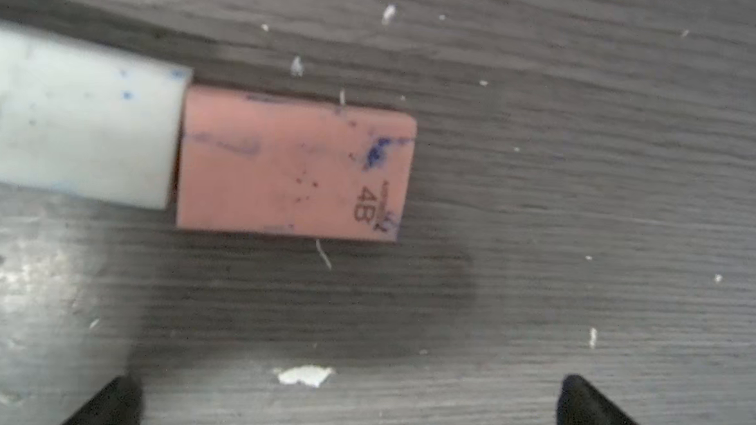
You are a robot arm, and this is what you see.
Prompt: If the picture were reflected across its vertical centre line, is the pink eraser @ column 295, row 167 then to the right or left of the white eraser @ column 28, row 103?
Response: left

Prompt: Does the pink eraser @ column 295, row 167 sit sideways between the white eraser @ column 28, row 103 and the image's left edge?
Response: no

